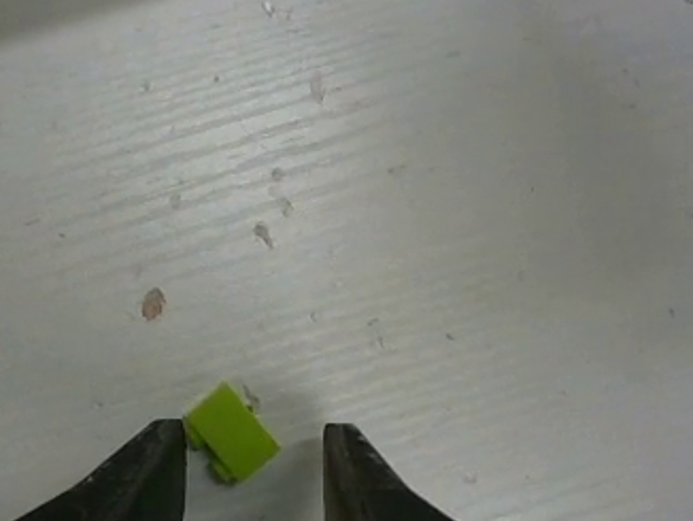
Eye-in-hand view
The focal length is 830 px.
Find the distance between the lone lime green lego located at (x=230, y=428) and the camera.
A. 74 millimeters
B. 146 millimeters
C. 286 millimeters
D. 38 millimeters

B.

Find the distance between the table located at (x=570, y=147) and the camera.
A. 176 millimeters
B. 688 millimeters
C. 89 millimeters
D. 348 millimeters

A.

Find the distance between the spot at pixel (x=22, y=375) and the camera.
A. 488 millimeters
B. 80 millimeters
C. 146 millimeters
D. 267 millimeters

C.

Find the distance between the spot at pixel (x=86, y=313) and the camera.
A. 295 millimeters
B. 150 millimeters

B.

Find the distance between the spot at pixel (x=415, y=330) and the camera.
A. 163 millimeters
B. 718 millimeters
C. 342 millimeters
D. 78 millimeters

A.

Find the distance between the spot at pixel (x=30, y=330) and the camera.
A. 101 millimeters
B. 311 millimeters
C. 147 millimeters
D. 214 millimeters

C.

